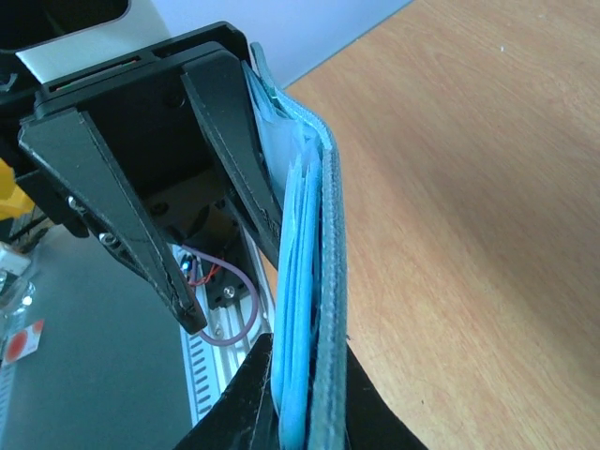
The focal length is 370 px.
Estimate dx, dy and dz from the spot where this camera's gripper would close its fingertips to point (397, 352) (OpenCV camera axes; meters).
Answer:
(0.092, 0.088, 0.246)

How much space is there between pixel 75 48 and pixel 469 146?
0.391 meters

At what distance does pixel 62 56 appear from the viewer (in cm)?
13.1

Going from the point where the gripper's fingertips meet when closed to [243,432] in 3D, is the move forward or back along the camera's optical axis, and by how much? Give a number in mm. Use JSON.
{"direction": "back", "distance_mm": 42}

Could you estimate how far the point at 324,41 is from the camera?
0.674 m

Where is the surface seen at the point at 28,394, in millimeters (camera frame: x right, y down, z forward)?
(-406, 260, 551)

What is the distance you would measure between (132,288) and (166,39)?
1.613 ft

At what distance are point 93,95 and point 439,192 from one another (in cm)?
35.8

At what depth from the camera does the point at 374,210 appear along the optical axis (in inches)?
16.89

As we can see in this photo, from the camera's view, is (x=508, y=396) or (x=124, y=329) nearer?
(x=508, y=396)

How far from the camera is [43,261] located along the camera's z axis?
724mm

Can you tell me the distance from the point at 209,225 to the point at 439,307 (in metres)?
0.277

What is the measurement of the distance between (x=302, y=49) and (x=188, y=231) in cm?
43.2

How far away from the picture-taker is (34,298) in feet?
2.211

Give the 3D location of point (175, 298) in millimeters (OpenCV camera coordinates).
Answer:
(-32, 20, 96)

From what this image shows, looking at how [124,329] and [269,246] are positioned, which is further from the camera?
[124,329]

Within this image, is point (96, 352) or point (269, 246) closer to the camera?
point (269, 246)

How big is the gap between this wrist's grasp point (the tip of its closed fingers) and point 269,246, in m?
0.034

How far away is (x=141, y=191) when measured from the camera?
154mm

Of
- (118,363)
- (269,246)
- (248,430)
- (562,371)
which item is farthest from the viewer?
(118,363)

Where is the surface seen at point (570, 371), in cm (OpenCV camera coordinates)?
(20.8, 11.4, 27.7)

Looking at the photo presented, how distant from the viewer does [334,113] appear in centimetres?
54.3

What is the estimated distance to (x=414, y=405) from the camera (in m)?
0.314

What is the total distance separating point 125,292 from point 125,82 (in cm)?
50.9

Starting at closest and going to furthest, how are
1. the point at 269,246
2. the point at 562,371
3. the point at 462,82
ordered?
the point at 269,246
the point at 562,371
the point at 462,82

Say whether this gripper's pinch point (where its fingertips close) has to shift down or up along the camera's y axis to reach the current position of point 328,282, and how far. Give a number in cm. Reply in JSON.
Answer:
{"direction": "up", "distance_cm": 2.2}

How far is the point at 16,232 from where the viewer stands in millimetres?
847
